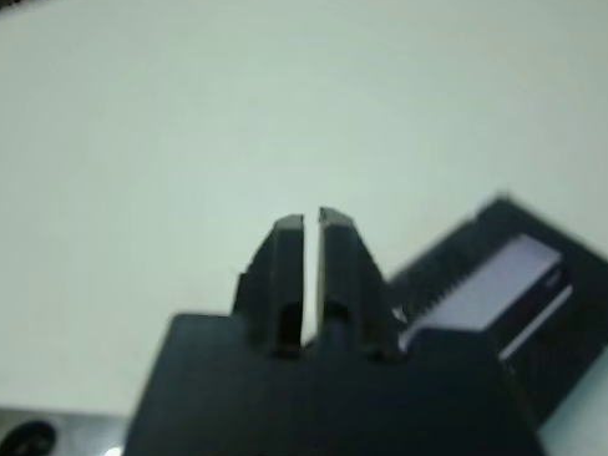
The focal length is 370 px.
checking depth order, the surface at column 538, row 131 or the surface at column 229, row 122 nearer the camera?

The surface at column 538, row 131.

How far from the camera would you say the surface at column 391, row 49 is (m)?

About 0.271 meters.

Guess how far the surface at column 588, row 231 is from the lens. Measure in m.

About 0.151 meters.

Depth of the surface at column 62, row 338 from the viewer (m)?

About 0.142 meters.

Who's closer to the camera, the surface at column 234, row 186 or the surface at column 437, row 217?

The surface at column 437, row 217.

